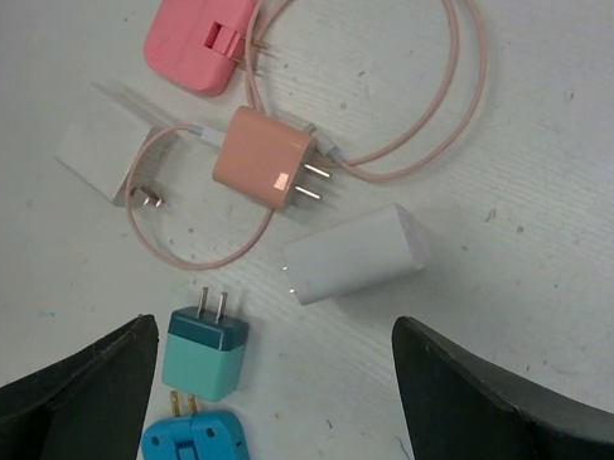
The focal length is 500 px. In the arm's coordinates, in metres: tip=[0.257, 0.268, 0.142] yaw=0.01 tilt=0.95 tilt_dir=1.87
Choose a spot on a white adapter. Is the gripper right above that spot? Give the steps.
White adapter: at (357, 255)
Spot straight below the gripper: (364, 307)
Error right in the image ≈ 0.008 m
Error up in the image ≈ 0.025 m
Image right, in the arm's axes = (cos(yaw), sin(yaw)) = (cos(0.01), sin(0.01)) = (1.000, 0.010)
Image up, in the arm's axes = (-sin(yaw), cos(yaw)) = (-0.010, 1.000)
Move = error right × image right + error up × image up = 0.008 × (1.000, 0.010) + 0.025 × (-0.010, 1.000) = (0.008, 0.025) m
Target = tip + move = (0.257, 0.268) + (0.008, 0.025) = (0.265, 0.293) m
Length of the move = √(0.008² + 0.025²) = 0.026 m
Lined up (within 0.02 m)? 0.026 ≥ 0.02, so no
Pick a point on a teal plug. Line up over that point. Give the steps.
Teal plug: at (206, 347)
Spot straight below the gripper: (364, 307)
Error right in the image ≈ -0.082 m
Error up in the image ≈ -0.022 m
Image right, in the arm's axes = (cos(yaw), sin(yaw)) = (cos(0.01), sin(0.01)) = (1.000, 0.010)
Image up, in the arm's axes = (-sin(yaw), cos(yaw)) = (-0.010, 1.000)
Move = error right × image right + error up × image up = -0.082 × (1.000, 0.010) + (-0.022) × (-0.010, 1.000) = (-0.082, -0.023) m
Target = tip + move = (0.257, 0.268) + (-0.082, -0.023) = (0.175, 0.245) m
Length of the move = √((-0.082)² + (-0.023)²) = 0.085 m
Lined up before moving (within 0.02 m)? 0.085 ≥ 0.02, so no
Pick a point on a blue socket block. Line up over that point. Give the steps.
Blue socket block: at (197, 458)
Spot straight below the gripper: (364, 307)
Error right in the image ≈ -0.097 m
Error up in the image ≈ -0.091 m
Image right, in the arm's axes = (cos(yaw), sin(yaw)) = (cos(0.01), sin(0.01)) = (1.000, 0.010)
Image up, in the arm's axes = (-sin(yaw), cos(yaw)) = (-0.010, 1.000)
Move = error right × image right + error up × image up = -0.097 × (1.000, 0.010) + (-0.091) × (-0.010, 1.000) = (-0.096, -0.092) m
Target = tip + move = (0.257, 0.268) + (-0.096, -0.092) = (0.161, 0.176) m
Length of the move = √((-0.096)² + (-0.092)²) = 0.133 m
Lined up before moving (within 0.02 m)? 0.133 ≥ 0.02, so no
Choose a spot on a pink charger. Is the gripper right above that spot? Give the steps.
Pink charger: at (194, 42)
Spot straight below the gripper: (364, 307)
Error right in the image ≈ -0.091 m
Error up in the image ≈ 0.151 m
Image right, in the arm's axes = (cos(yaw), sin(yaw)) = (cos(0.01), sin(0.01)) = (1.000, 0.010)
Image up, in the arm's axes = (-sin(yaw), cos(yaw)) = (-0.010, 1.000)
Move = error right × image right + error up × image up = -0.091 × (1.000, 0.010) + 0.151 × (-0.010, 1.000) = (-0.093, 0.150) m
Target = tip + move = (0.257, 0.268) + (-0.093, 0.150) = (0.164, 0.418) m
Length of the move = √((-0.093)² + 0.150²) = 0.176 m
Lined up (within 0.02 m)? 0.176 ≥ 0.02, so no
